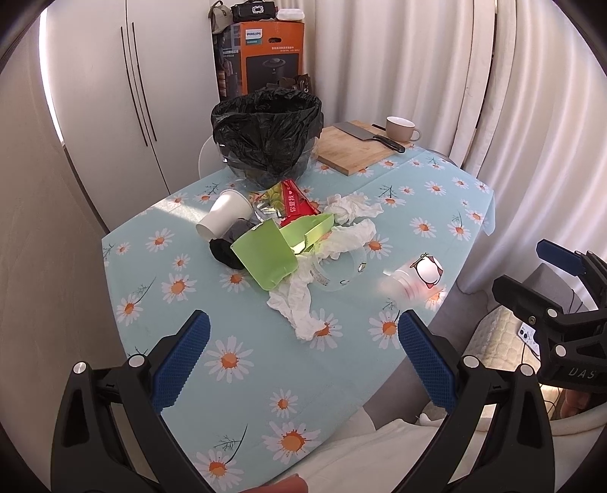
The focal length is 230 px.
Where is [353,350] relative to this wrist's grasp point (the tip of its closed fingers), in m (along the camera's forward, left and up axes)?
(0.156, -0.069, -0.104)

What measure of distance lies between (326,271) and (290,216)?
0.13 m

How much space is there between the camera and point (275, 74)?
43.06 inches

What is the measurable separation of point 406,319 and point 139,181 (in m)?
1.56

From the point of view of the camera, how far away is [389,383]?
2.783 feet

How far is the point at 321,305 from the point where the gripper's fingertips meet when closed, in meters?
0.21

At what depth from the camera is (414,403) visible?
77.2cm

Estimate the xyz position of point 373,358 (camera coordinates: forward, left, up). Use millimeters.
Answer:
(278, -94, -149)

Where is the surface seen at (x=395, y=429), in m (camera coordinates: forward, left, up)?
(0.216, -0.121, -0.238)

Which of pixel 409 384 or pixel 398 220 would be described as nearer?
pixel 398 220

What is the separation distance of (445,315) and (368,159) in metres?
0.96

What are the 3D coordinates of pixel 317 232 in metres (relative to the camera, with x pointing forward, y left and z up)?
(0.358, -0.023, 0.022)

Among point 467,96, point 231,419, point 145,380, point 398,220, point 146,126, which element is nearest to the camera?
point 145,380

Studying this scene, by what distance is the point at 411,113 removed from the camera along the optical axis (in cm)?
91.0

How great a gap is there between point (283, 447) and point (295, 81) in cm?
137.1

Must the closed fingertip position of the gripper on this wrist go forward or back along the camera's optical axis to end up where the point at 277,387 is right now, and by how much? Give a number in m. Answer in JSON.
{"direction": "forward", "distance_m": 0.123}

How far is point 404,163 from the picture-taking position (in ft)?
2.04

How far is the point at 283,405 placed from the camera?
0.24 meters

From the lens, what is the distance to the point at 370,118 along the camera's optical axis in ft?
3.66

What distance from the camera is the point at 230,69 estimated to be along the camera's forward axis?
1011 millimetres

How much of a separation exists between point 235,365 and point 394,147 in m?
0.68

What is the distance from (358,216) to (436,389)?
0.38 m

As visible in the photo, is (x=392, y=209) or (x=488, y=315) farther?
(x=488, y=315)

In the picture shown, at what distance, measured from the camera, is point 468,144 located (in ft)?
2.52

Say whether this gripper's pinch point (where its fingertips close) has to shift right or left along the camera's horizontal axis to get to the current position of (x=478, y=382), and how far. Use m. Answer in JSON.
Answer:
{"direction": "right", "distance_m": 0.060}

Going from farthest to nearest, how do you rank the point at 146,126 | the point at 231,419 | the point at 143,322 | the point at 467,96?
the point at 146,126, the point at 467,96, the point at 143,322, the point at 231,419

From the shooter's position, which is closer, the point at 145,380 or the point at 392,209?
the point at 145,380
